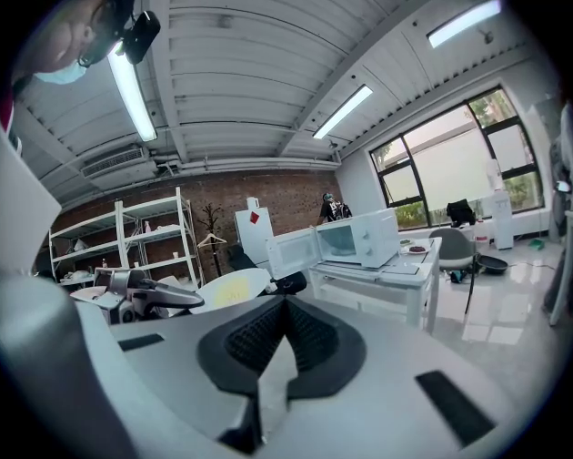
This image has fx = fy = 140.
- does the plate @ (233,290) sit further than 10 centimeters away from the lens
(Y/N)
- Y.
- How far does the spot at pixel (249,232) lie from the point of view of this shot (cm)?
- 197 centimeters.
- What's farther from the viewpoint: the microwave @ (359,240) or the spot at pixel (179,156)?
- The spot at pixel (179,156).
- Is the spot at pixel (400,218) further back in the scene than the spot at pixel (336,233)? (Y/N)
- Y.
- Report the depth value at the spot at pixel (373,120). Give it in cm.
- 211 centimeters.
